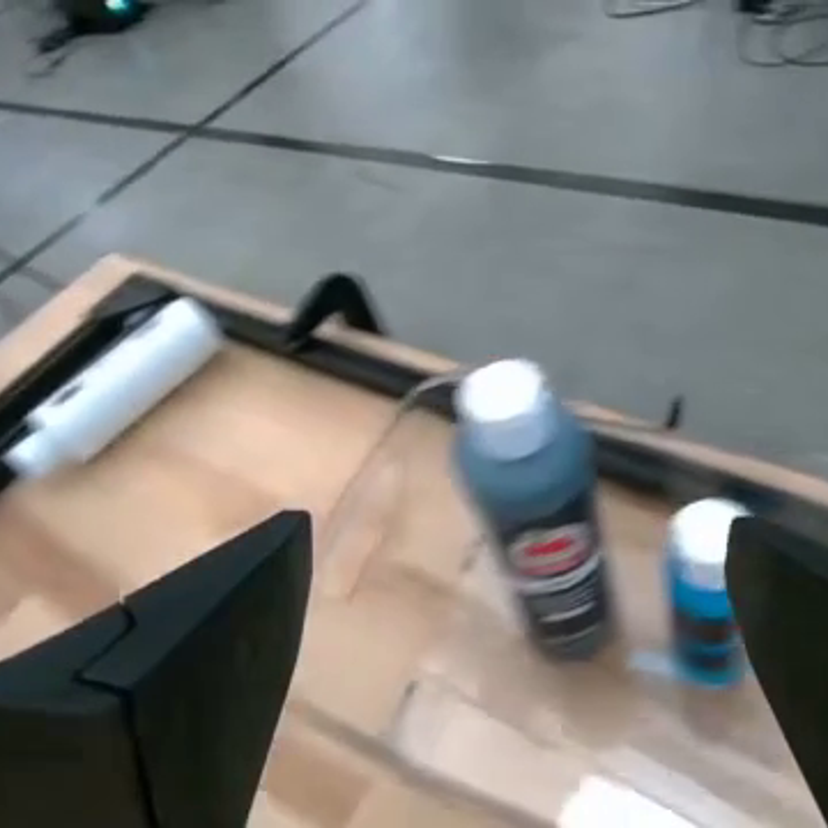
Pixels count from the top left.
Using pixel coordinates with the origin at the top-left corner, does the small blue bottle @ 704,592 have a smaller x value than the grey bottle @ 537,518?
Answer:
no
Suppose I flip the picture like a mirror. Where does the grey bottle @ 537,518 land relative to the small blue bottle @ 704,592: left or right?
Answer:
right
